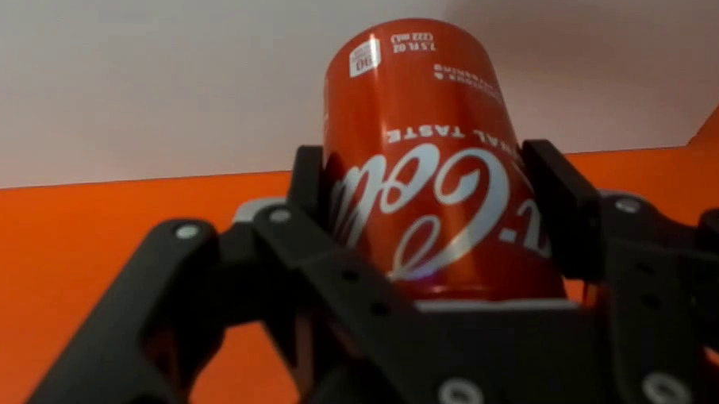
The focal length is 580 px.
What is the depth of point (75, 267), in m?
0.375
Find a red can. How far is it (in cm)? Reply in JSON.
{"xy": [432, 208], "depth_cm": 12.6}
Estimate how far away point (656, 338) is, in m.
0.078
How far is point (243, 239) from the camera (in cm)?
12.3
